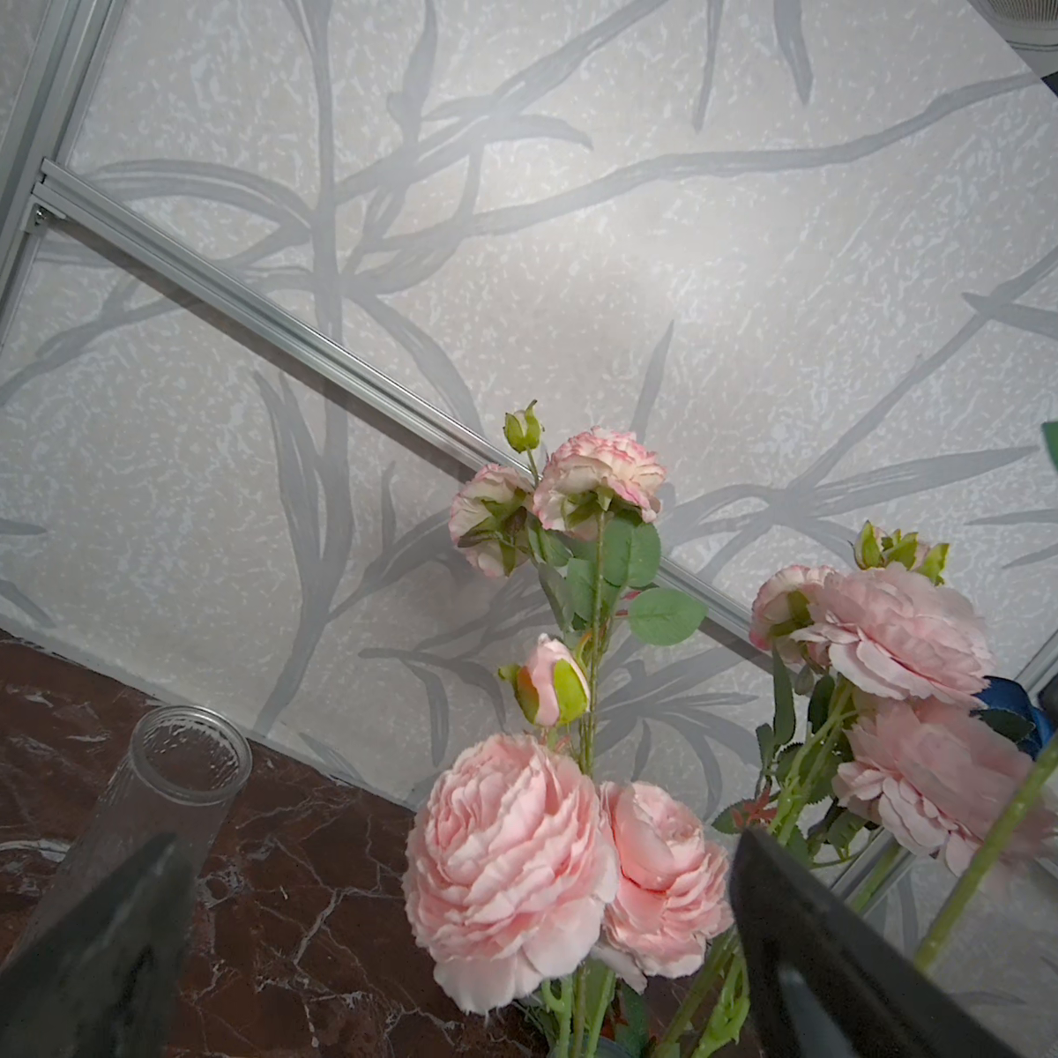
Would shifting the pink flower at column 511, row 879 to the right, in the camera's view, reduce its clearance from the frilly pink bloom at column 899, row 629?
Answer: yes
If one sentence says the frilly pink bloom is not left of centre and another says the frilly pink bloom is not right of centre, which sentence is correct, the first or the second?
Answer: the first
